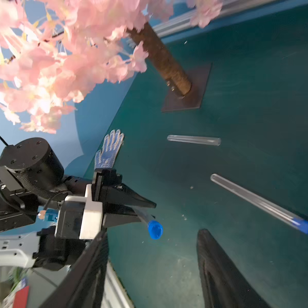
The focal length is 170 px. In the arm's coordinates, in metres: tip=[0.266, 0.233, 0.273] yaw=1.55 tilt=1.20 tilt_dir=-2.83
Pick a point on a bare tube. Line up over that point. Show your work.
Bare tube: pixel (193, 140)
Where the gripper would land: (260, 263)
Gap right in the image ≈ -0.068 m
Gap up in the image ≈ 0.243 m
Image right, in the arm's axes = (cos(yaw), sin(yaw)) = (cos(1.55), sin(1.55)) = (0.021, 1.000)
Image up, in the arm's axes = (-sin(yaw), cos(yaw)) = (-1.000, 0.021)
Move = gap right · image right + gap up · image up = -0.068 · (0.021, 1.000) + 0.243 · (-1.000, 0.021) = (-0.244, -0.063) m
Target = tip + move = (0.266, 0.233) + (-0.244, -0.063) = (0.022, 0.170) m
Distance to move = √((-0.244)² + (-0.063)²) = 0.252 m
Lined up already (within 0.02 m)? 0.252 ≥ 0.02, so no
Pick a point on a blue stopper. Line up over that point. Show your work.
Blue stopper: pixel (155, 229)
Where the gripper would land: (260, 263)
Gap right in the image ≈ -0.066 m
Gap up in the image ≈ 0.028 m
Image right, in the arm's axes = (cos(yaw), sin(yaw)) = (cos(1.55), sin(1.55)) = (0.021, 1.000)
Image up, in the arm's axes = (-sin(yaw), cos(yaw)) = (-1.000, 0.021)
Move = gap right · image right + gap up · image up = -0.066 · (0.021, 1.000) + 0.028 · (-1.000, 0.021) = (-0.029, -0.065) m
Target = tip + move = (0.266, 0.233) + (-0.029, -0.065) = (0.237, 0.168) m
Distance to move = √((-0.029)² + (-0.065)²) = 0.071 m
Lined up already (within 0.02 m)? 0.071 ≥ 0.02, so no
